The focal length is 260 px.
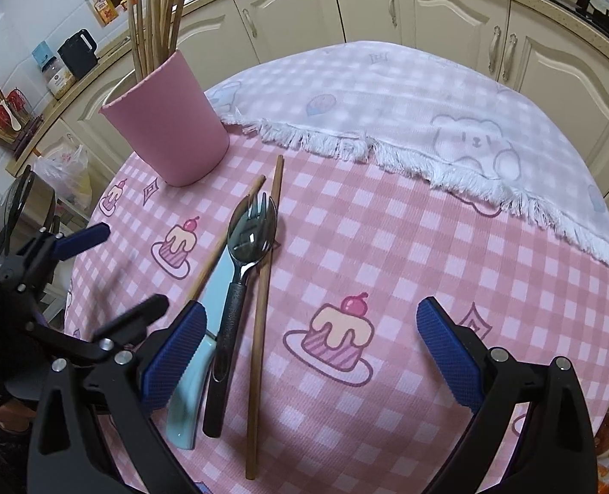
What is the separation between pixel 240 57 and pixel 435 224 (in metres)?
1.103

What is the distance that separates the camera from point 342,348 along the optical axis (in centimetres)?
14.0

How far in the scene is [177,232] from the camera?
8.10 inches

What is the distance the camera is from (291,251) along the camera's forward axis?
0.173 m

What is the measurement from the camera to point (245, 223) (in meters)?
0.183

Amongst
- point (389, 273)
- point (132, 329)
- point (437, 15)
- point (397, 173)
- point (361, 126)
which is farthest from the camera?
point (437, 15)

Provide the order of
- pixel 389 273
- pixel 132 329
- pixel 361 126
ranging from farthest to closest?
pixel 361 126 → pixel 389 273 → pixel 132 329

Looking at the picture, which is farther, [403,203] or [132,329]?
[403,203]

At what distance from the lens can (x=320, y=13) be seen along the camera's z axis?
80.6 centimetres

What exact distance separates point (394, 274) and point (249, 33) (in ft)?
3.647

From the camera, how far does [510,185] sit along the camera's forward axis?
0.143 m

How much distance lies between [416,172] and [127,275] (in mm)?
256

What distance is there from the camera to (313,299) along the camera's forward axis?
156 millimetres

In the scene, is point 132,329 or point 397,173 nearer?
point 132,329

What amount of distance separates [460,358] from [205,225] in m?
0.192

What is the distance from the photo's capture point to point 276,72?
27.5 cm

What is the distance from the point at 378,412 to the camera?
0.119m

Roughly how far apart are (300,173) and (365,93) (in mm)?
110

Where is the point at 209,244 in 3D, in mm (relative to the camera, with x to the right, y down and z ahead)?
(-72, -1, 192)

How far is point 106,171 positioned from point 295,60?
3.783 ft

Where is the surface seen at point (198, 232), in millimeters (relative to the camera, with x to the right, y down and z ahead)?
(-85, -10, 199)

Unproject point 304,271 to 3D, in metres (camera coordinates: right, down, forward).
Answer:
(0.000, 0.015, 0.165)
